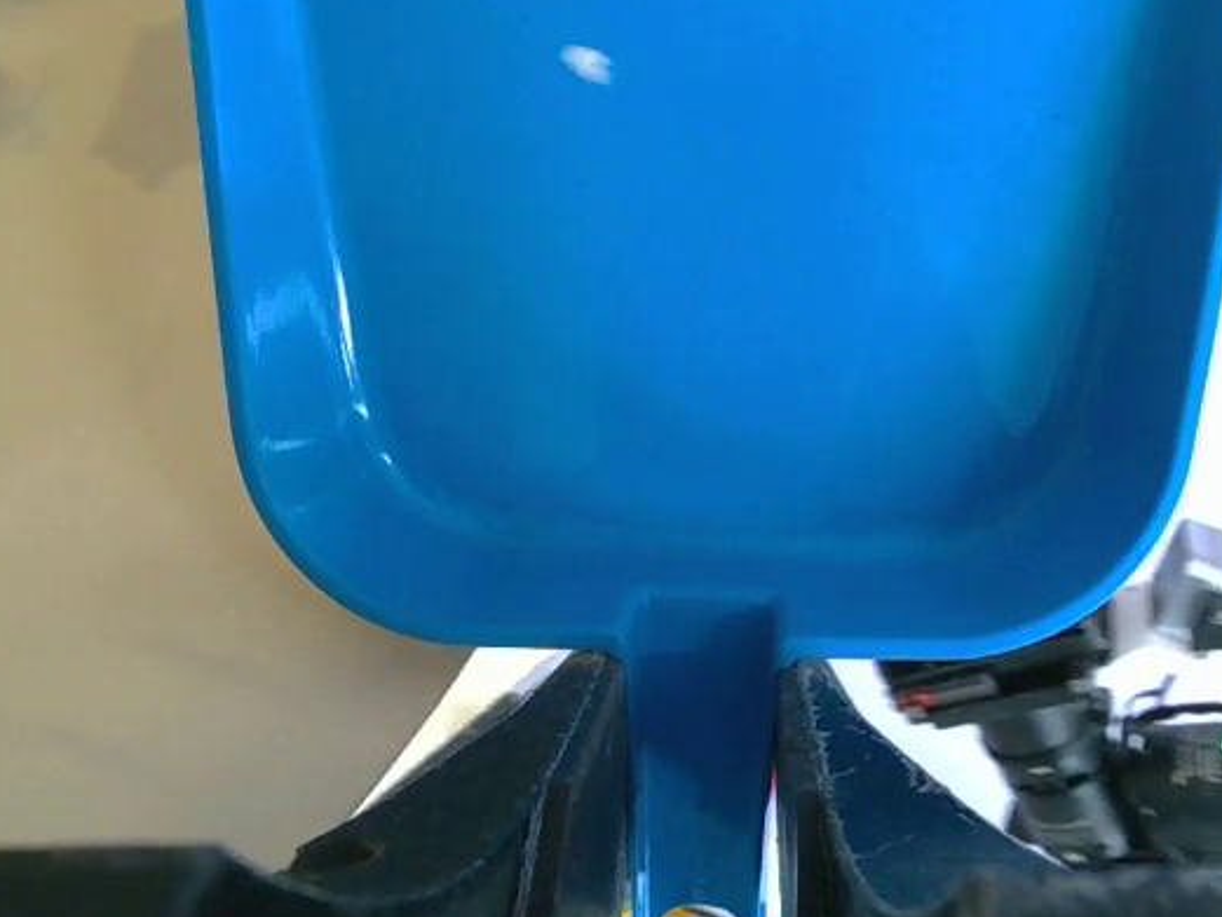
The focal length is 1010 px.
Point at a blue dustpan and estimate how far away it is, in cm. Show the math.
Position in the image: (723, 191)
Edges: (235, 419), (1192, 419)
Span in the image = 1192 - 235 = 957 px
Physical span: about 11.5 cm
Depth = focal length * physical span / span in the image = 1010 * 11.5 / 957 = 12.1 cm
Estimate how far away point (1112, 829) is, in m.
0.473
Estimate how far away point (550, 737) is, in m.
0.095
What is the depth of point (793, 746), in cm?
9.5
